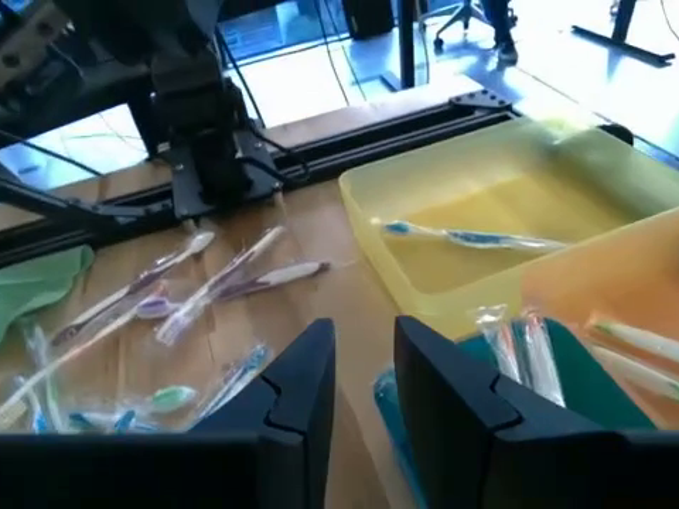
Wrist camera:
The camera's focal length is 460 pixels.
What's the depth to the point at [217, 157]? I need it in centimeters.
50.4 cm
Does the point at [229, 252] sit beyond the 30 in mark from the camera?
No
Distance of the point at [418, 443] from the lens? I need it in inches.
3.4 in
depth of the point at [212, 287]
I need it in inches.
17.2 in
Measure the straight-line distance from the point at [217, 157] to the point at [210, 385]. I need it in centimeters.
25.8 cm
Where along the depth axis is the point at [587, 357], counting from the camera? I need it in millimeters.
266 mm
